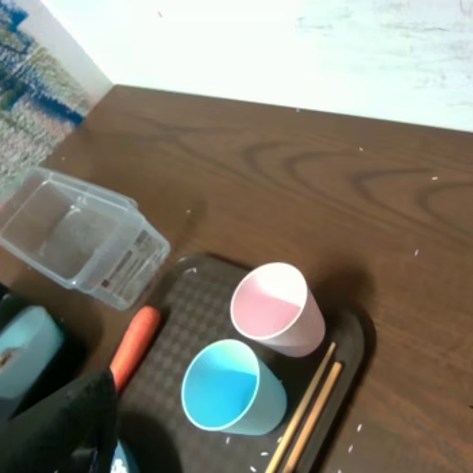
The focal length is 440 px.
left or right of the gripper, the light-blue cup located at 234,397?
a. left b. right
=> a. left
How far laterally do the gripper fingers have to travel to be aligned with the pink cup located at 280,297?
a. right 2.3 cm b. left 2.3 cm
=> b. left 2.3 cm
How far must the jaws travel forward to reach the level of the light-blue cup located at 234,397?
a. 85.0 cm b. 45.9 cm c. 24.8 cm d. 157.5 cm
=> c. 24.8 cm
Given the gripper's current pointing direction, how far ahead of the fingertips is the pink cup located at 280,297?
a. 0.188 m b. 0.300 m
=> b. 0.300 m
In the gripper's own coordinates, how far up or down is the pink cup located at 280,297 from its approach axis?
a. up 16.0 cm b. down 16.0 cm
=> b. down 16.0 cm
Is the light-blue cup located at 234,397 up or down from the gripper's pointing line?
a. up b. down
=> b. down
